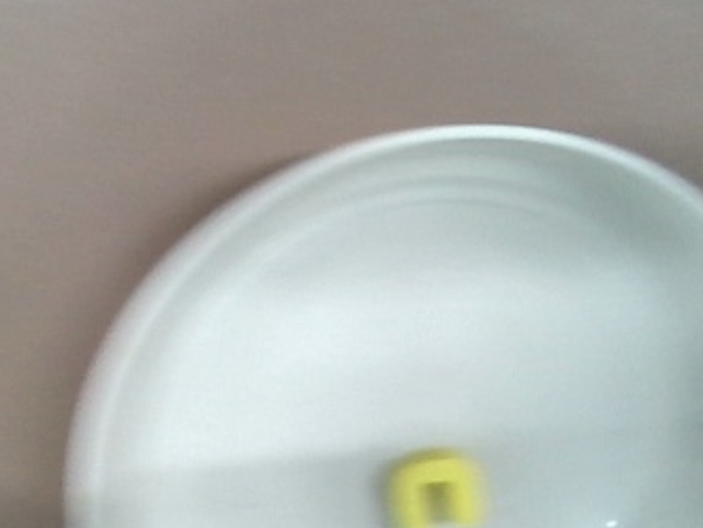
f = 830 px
Estimate the camera's range to the point at (x=186, y=187). I need it in cm. Number only. Answer: 21.9
In this picture, how far from the camera is the point at (x=291, y=114) (cm)? Number only. Answer: 22.0
Distance of the beige plate located at (x=466, y=313) from the lens (cm)? Number only. Answer: 23.5
Find the distance between the point at (x=336, y=41) and the camera. I need it in cm. Number only. Answer: 21.8
Is the separation between the point at (x=28, y=358) and the camera under 14 centimeters? Answer: No
What's the depth of the point at (x=82, y=394) in this frame (cm)? Number only. Answer: 22.6
Depth to the point at (x=631, y=364), please. I need it in cm. Number only. Answer: 24.5
Give the 3D distance separating the point at (x=28, y=358) and the beige plate located at (x=466, y=313). I need it in cm. Number only. Answer: 12.3
